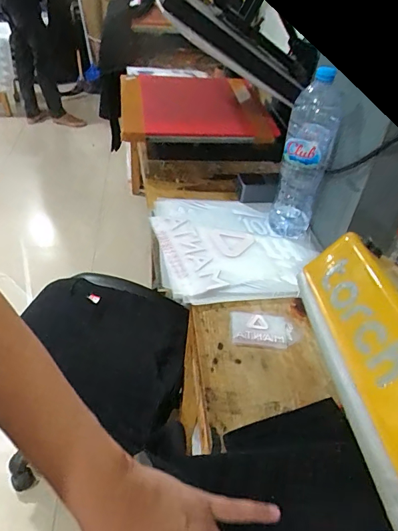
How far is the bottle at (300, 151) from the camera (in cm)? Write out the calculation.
Opposite edges: (328, 66), (285, 237)
Actual size ≈ 32.8 cm
Size in the image = sqrt((328 - 285)^2 + (237 - 66)^2) = 176 px
Focal length ≈ 410 px
Distance = focal length * actual size / size in the image = 410 * 32.8 / 176 = 76.4 cm
